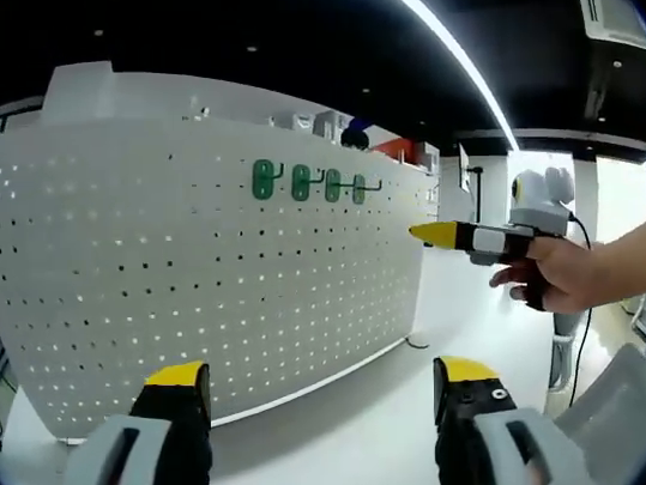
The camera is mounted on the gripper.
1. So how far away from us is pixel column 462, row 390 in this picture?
Close to 7.1 cm.
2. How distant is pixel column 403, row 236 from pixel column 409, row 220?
It's about 3.5 cm.
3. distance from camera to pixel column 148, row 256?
20.0 cm or so.
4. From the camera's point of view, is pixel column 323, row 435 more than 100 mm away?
Yes
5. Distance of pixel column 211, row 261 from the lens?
24.4 cm, roughly.
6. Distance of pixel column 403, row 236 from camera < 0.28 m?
No
